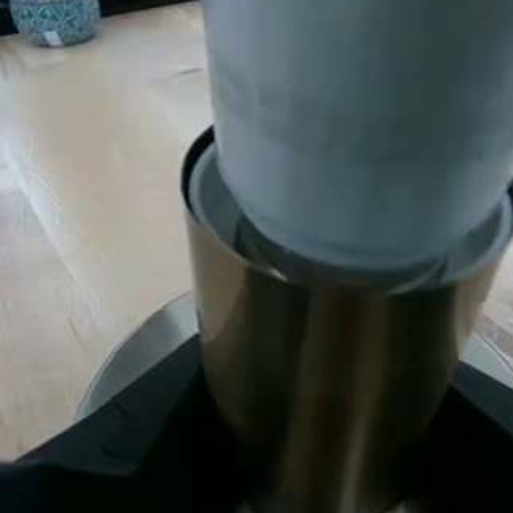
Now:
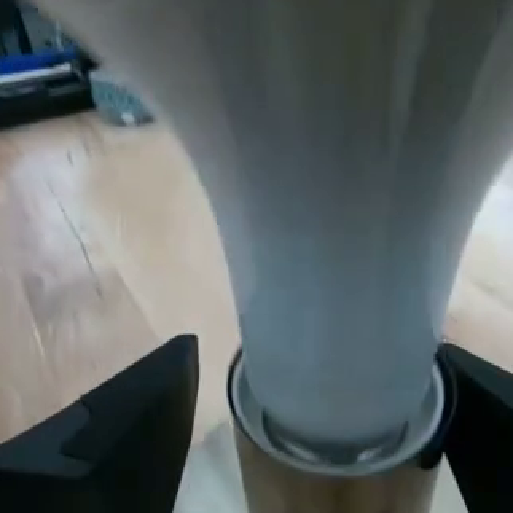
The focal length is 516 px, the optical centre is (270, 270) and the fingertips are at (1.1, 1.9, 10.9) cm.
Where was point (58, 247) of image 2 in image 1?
out of view
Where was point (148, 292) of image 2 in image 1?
[58, 215]
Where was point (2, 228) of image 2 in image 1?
out of view
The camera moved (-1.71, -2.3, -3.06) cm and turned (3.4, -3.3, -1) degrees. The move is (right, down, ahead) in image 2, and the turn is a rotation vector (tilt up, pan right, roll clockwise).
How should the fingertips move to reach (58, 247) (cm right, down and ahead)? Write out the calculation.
Match in image 1: out of view, so can't triangulate
Depth by eye ≈ 27.8 cm
Right of the camera = (x − centre x) × depth ÷ focal length = (58 − 270) × 27.8 ÷ 516 = -11.4 cm
Down from the camera = (y − centre y) × depth ÷ focal length = (247 − 270) × 27.8 ÷ 516 = -1.2 cm
Offset = (right, down, depth) − fingertips = (-11.4, -1.2, 27.8) − (1.1, 1.9, 10.9) = (-12.5, -3.1, 16.9) cm
Between the fingers? no
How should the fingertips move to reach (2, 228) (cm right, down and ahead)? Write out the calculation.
Match in image 1: out of view, so can't triangulate
Depth by eye ≈ 29.7 cm
Right of the camera ≈ -15.6 cm
Down from the camera ≈ -2.4 cm
Offset = (right, down, depth) − fingertips = (-15.6, -2.4, 29.7) − (1.1, 1.9, 10.9) = (-16.7, -4.3, 18.8) cm
Between the fingers? no
